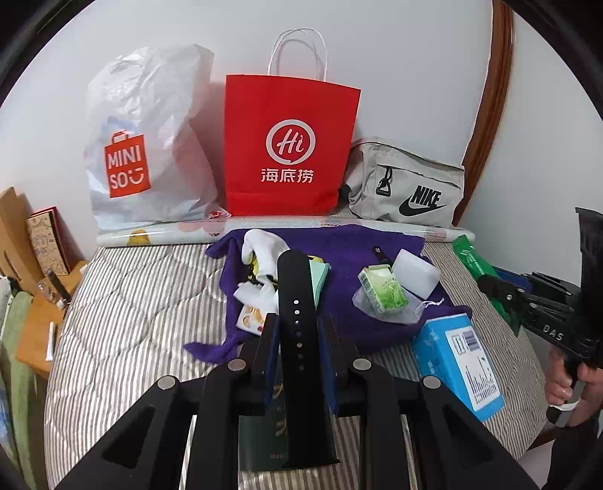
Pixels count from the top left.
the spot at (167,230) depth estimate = 34.1 centimetres
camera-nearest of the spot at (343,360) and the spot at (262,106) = the spot at (343,360)
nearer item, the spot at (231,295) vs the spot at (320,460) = the spot at (320,460)
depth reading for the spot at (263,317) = 26.0 centimetres
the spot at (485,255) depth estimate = 57.1 centimetres
